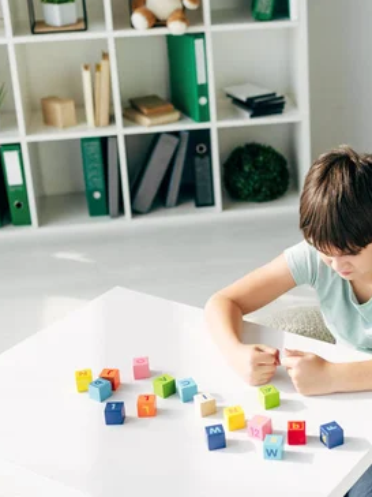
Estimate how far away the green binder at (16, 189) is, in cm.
309.6
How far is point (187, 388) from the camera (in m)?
1.462
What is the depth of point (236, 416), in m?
1.379
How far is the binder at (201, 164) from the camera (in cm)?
322.7
